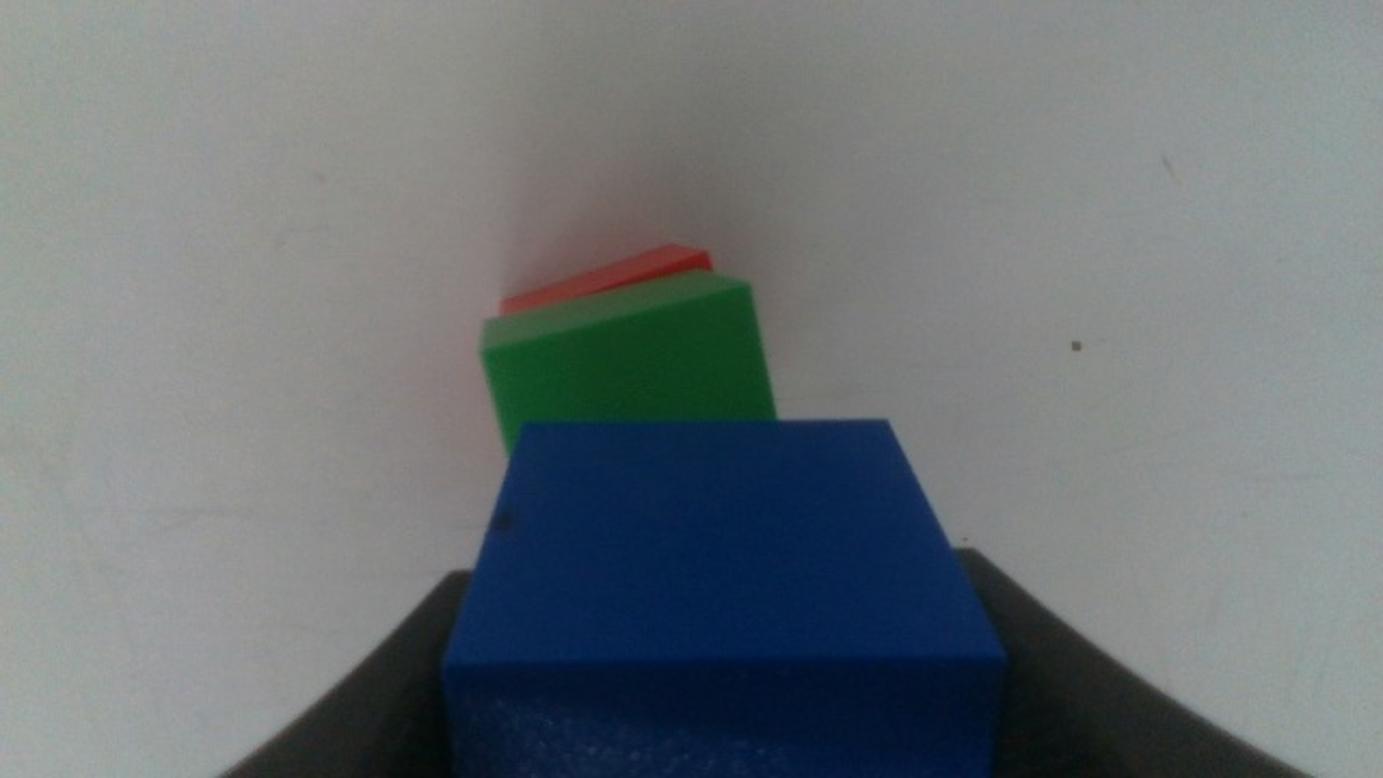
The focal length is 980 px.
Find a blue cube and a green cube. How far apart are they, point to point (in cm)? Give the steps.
Blue cube: pixel (724, 573), depth ≈ 11.1 cm
Green cube: pixel (627, 372), depth ≈ 17.7 cm
Gap across the image ≈ 2.9 cm
Depth gap = 17.7 − 11.1 = 6.6 cm
Total distance = √(gap across the image² + depth gap²) = √(2.9² + 6.6²) = 7.2 cm
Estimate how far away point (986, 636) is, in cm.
9.8
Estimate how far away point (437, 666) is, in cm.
9.3
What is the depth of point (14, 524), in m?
0.237
